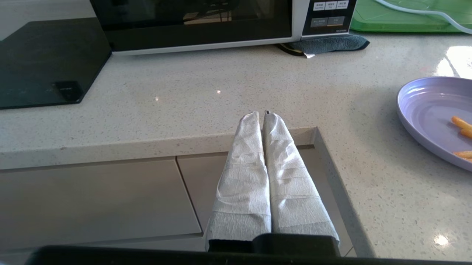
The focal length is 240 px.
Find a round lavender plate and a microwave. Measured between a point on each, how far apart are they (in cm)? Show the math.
Round lavender plate: pixel (435, 98), depth: about 37.2 cm
Microwave: pixel (148, 26), depth: about 44.2 cm
Offset in the image plane: about 50.3 cm
Depth offset = 44.2 - 37.2 = 7.0 cm
Distance = sqrt(offset in the image plane^2 + depth offset^2) = sqrt(50.3^2 + 7.0^2) = 50.8 cm
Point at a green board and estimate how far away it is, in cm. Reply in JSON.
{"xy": [377, 18], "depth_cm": 56.6}
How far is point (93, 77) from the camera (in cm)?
47.1
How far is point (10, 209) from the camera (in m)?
0.451
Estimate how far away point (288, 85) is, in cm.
42.5
